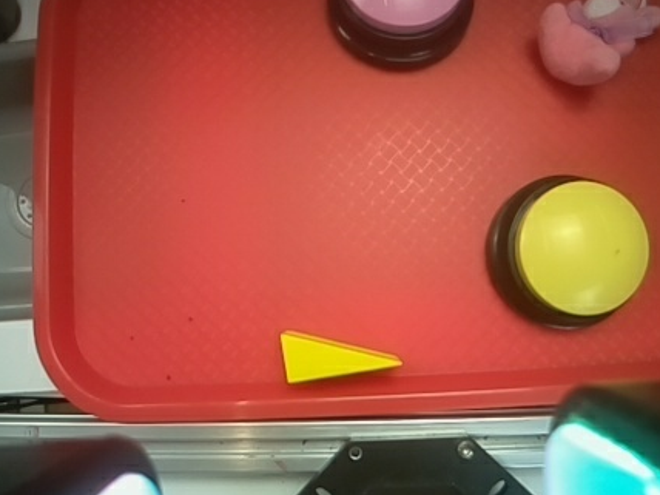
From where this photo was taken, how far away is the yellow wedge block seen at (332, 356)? Around 275 millimeters.
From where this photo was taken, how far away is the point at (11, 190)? Around 333 millimeters.
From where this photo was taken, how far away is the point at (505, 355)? Around 292 millimeters.
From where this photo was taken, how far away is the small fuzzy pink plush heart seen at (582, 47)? Around 283 millimeters.
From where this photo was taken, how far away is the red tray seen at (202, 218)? Around 315 millimeters.
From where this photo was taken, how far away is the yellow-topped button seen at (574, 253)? Around 261 millimeters.
